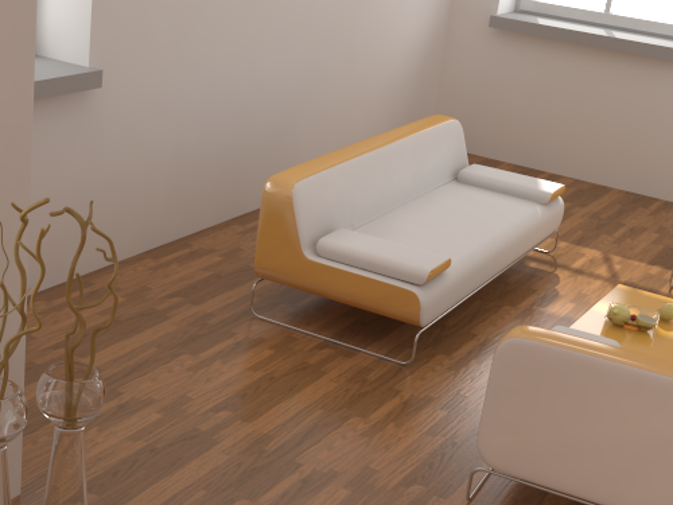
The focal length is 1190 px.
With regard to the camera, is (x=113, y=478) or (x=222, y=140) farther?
(x=222, y=140)

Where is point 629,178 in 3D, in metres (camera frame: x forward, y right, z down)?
(8.32, 1.98, -0.50)

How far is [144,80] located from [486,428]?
8.57 feet

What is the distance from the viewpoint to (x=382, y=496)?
4.05m

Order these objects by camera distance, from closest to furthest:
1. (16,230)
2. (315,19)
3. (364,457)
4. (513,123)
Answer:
(16,230)
(364,457)
(315,19)
(513,123)

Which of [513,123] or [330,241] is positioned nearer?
[330,241]

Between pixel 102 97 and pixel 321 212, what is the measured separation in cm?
112

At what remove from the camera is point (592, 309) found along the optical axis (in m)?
5.61

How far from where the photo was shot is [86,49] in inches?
206

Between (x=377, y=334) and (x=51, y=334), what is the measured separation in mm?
1449

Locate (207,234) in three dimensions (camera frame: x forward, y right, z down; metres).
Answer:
(6.39, -0.69, -0.09)

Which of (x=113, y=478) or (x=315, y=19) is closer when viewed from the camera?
(x=113, y=478)

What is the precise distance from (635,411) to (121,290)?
2.63 metres

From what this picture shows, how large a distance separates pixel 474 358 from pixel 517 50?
149 inches

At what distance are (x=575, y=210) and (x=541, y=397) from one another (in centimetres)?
404

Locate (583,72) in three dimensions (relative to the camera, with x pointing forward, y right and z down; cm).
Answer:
(830, 167, -122)

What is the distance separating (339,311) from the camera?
18.3 ft

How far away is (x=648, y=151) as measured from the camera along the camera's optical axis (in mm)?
8222

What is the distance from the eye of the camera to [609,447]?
3790mm

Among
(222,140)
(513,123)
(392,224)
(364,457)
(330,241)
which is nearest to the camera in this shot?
(364,457)

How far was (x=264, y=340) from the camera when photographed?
16.9 feet

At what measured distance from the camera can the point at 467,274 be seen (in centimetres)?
543

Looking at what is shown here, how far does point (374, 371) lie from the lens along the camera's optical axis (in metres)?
5.01
